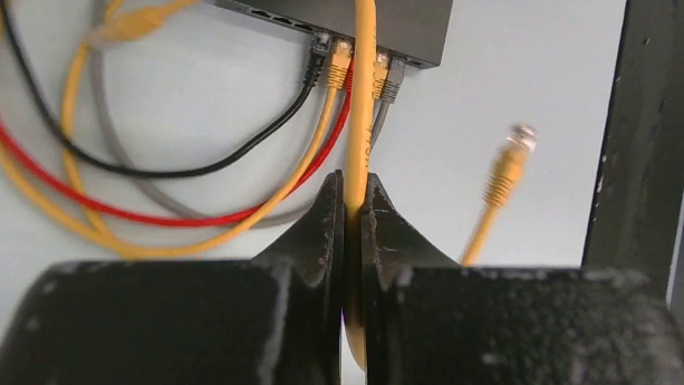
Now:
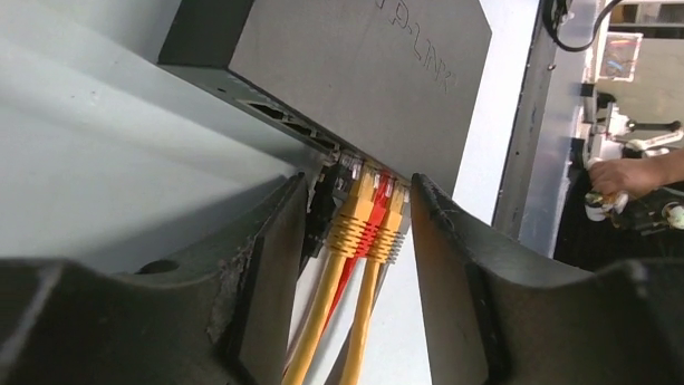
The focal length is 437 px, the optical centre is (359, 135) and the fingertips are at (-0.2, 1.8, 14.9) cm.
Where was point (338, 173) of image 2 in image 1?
[315, 41]
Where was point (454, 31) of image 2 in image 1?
out of view
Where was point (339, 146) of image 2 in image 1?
[315, 28]
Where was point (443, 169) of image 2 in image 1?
[419, 39]
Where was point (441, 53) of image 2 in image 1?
out of view
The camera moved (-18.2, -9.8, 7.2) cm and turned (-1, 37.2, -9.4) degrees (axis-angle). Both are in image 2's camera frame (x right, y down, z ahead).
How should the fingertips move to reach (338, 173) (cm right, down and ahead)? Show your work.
In image 1: (315, 41)
Lens distortion: small
Without the rotation = (315, 41) rotated by (1, -37.2, 9.4) degrees = (-20, -38)
Shift in x = -20 - 338 = -358 px
Pixels from centre = -20 - 359 = -379 px
Depth = (focal length · move right - pixels from centre · move ahead) / shift = (437 · (-18.2) - (-379) · 7.2) / (-358) = (-7953.4 - (-2728.8)) / (-358) = -5224.6 / (-358) = 14.6 cm
Right of the camera = (x - centre x) · depth / focal length = (338 - 359) · 14.6 / 437 = -0.7 cm
Down from the camera = (y - centre y) · depth / focal length = (173 - 135) · 14.6 / 437 = 1.3 cm
Offset = (right, down, depth) - fingertips = (-0.7, 1.3, 14.6) - (-0.2, 1.8, 14.9) = (-0.5, -0.5, -0.3) cm
Between the fingers? yes
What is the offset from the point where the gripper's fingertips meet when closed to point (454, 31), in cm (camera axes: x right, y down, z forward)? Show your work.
In image 1: out of view, so can't triangulate
Depth ≈ 19.5 cm
Right of the camera = (x - centre x) · depth / focal length = (454 - 359) · 19.5 / 437 = 4.2 cm
Down from the camera = (y - centre y) · depth / focal length = (31 - 135) · 19.5 / 437 = -4.6 cm
Offset = (right, down, depth) - fingertips = (4.2, -4.6, 19.5) - (-0.2, 1.8, 14.9) = (4.4, -6.4, 4.6) cm
Between the fingers? no
